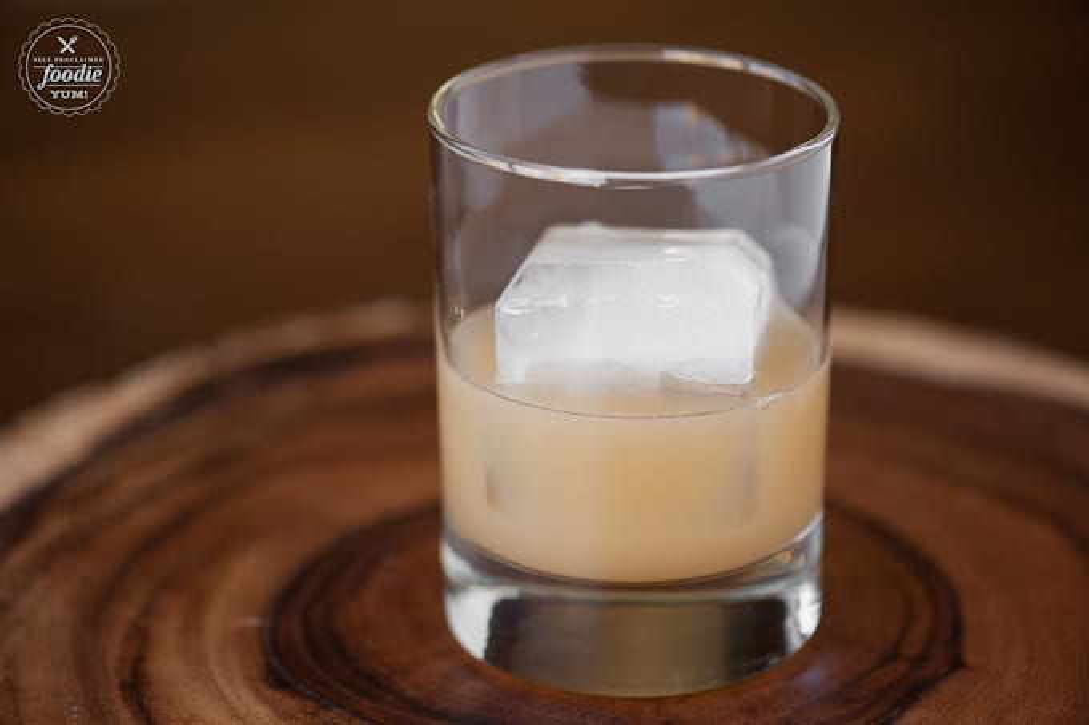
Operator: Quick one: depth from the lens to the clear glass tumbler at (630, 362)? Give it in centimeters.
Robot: about 47.4 centimeters
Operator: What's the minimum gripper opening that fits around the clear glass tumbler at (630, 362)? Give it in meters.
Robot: about 0.076 meters
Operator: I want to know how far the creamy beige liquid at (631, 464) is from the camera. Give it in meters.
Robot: about 0.476 meters
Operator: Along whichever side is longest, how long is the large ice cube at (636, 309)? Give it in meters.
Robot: about 0.053 meters
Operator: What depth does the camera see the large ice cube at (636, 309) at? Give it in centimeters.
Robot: about 47.3 centimeters
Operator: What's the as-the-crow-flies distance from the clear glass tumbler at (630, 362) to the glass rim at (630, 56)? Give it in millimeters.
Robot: about 81 millimeters
